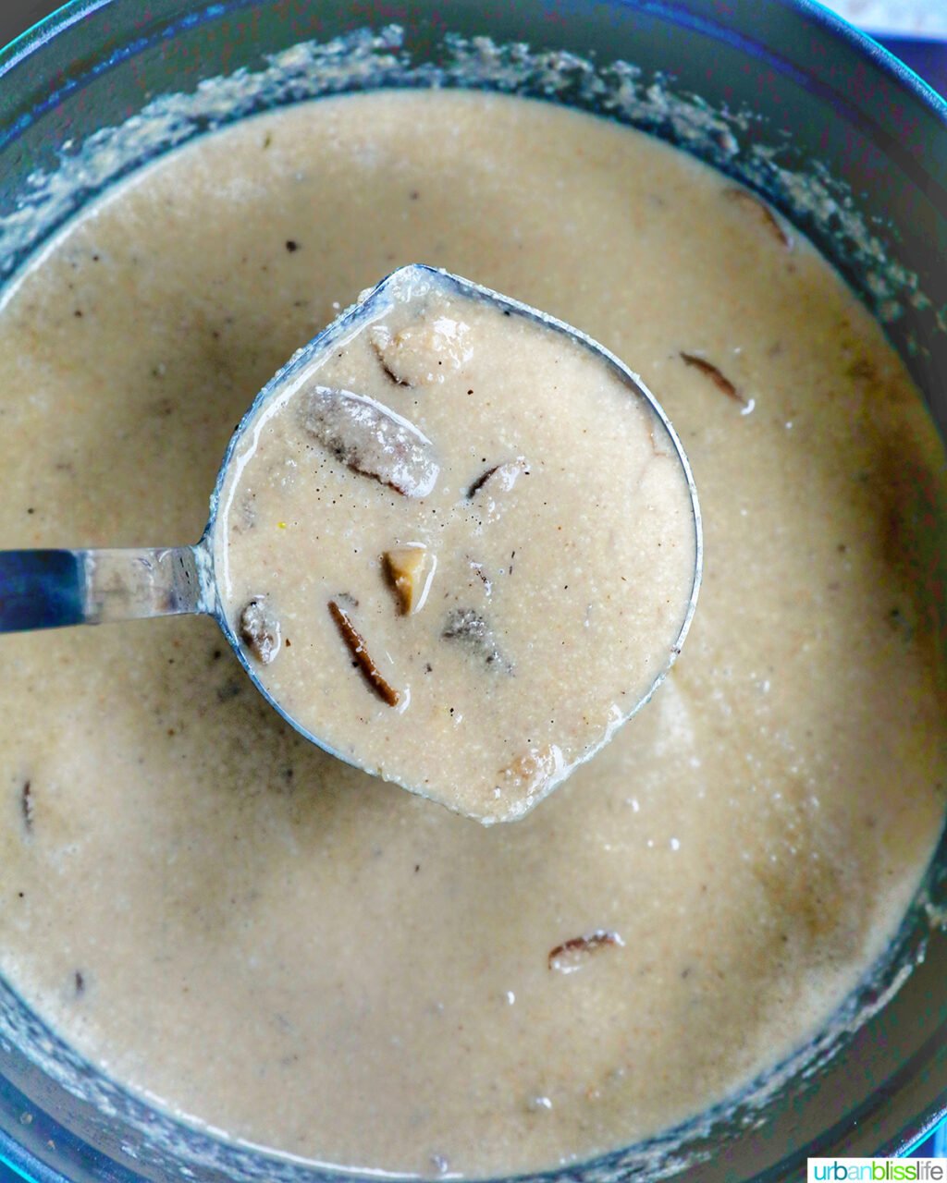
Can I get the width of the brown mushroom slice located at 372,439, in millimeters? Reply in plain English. Close to 12 mm.
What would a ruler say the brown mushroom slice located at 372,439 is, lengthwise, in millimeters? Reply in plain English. Roughly 26 mm.
